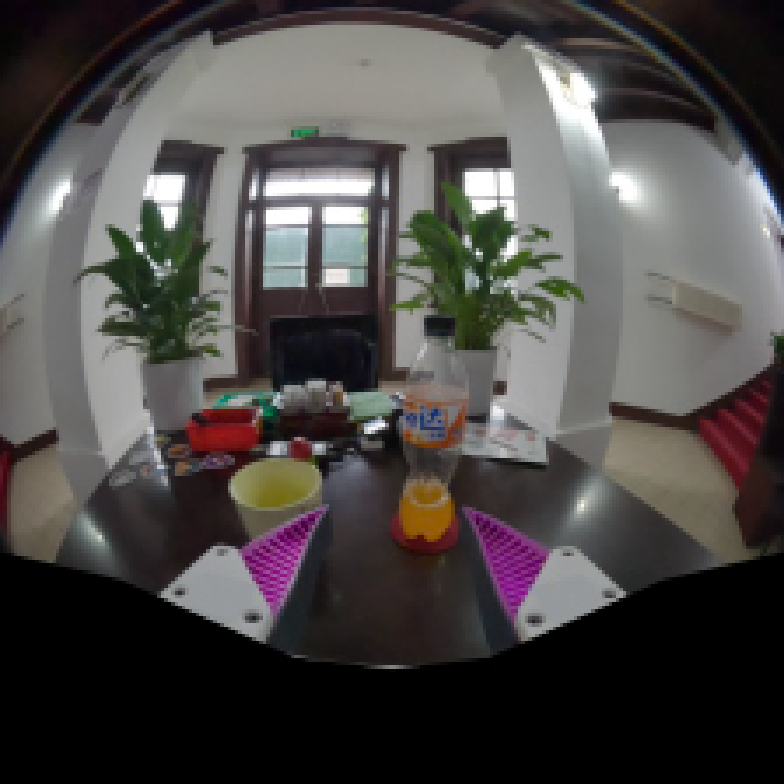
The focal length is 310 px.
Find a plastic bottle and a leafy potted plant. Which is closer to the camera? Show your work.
Plastic bottle: at (435, 386), depth ≈ 27.0 cm
Leafy potted plant: at (484, 306), depth ≈ 67.0 cm
Compare the depths: 27.0 < 67.0
Closer: plastic bottle
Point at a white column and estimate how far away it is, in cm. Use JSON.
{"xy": [561, 386], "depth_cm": 118.2}
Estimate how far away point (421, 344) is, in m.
3.700
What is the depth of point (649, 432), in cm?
207.6
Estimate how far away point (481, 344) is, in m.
0.718
